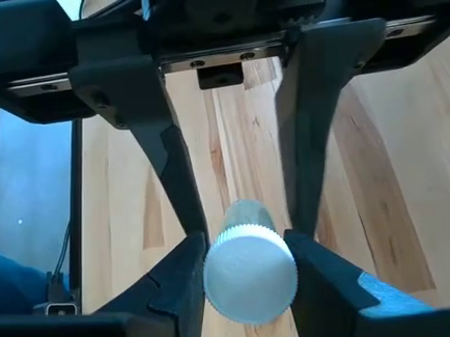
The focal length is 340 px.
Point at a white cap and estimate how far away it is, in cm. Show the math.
Pixel: (251, 274)
Edge pixels: (250, 224), (250, 324)
Span in pixels = 324 - 224 = 100 px
Physical span ~ 2.7 cm
Distance from the camera = focal length * physical span / span in pixels = 340 * 2.7 / 100 = 9.2 cm
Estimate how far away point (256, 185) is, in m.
0.39
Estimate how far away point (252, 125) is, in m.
0.42
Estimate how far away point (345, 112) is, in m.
0.37
